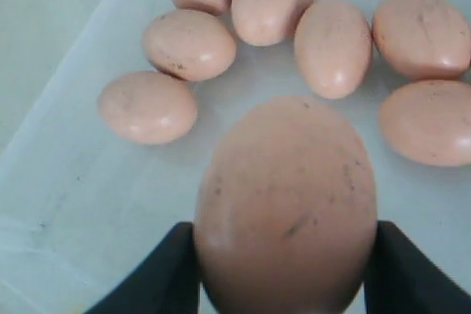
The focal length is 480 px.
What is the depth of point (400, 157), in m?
0.260
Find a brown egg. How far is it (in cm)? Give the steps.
Position in the image: (286, 221)
Opposite edges: (195, 221), (375, 221)
Apparent size = 375 − 195 = 180 px
Real size ≈ 4.0 cm
Depth = focal length × real size / apparent size = 480 × 4.0 / 180 = 10.7 cm
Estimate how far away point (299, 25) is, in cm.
25.2
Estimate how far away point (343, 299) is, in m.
0.103
